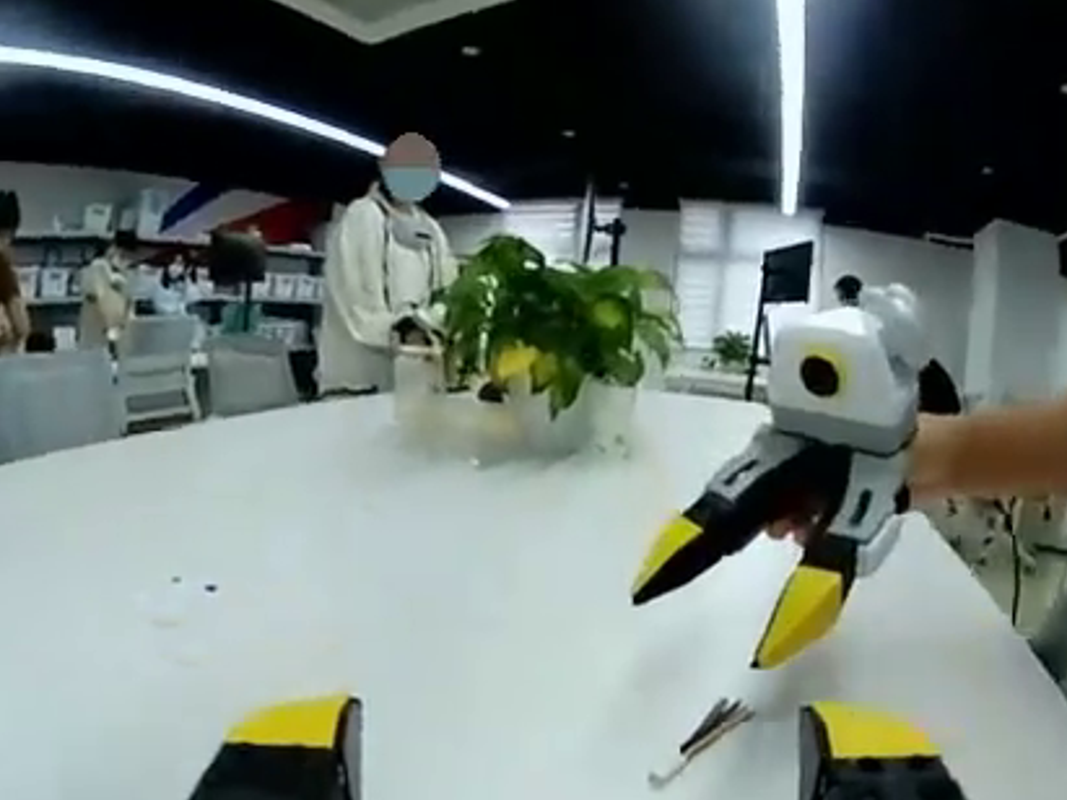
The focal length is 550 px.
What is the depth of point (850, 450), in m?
0.263
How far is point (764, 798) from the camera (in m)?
0.197
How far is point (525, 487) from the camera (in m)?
0.644
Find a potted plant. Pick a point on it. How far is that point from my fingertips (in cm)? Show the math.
Where the fingertips would meet: pixel (579, 666), depth: about 12.4 cm
Potted plant: pixel (554, 338), depth: about 72.1 cm
Ahead = object depth - fingertip depth = 72.1 - 12.4 = 59.7 cm
Right of the fingertips: about -4.5 cm
Down from the fingertips: about -20.5 cm
Straight-line distance = sqrt(ahead^2 + right^2 + down^2) = sqrt(59.7^2 + (-4.5)^2 + (-20.5)^2) = 63.3 cm
